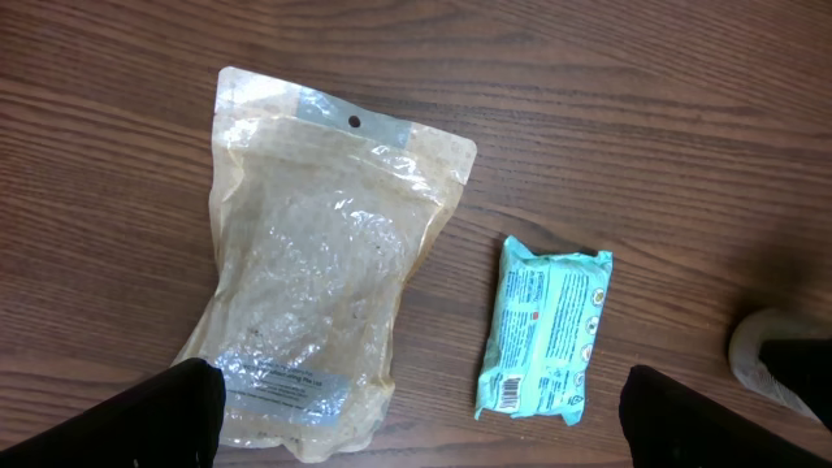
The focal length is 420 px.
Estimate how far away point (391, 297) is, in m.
0.256
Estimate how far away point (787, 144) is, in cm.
32.1
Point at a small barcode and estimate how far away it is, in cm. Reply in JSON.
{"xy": [510, 395], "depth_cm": 28.8}
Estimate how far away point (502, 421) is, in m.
0.307
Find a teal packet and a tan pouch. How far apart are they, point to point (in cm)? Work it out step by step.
Teal packet: at (553, 285), depth: about 27.5 cm
Tan pouch: at (342, 177), depth: about 25.0 cm
Gap in the image plane: about 14.9 cm
Depth gap = 27.5 - 25.0 = 2.5 cm
Straight-line distance = sqrt(gap in the image plane^2 + depth gap^2) = sqrt(14.9^2 + 2.5^2) = 15.1 cm
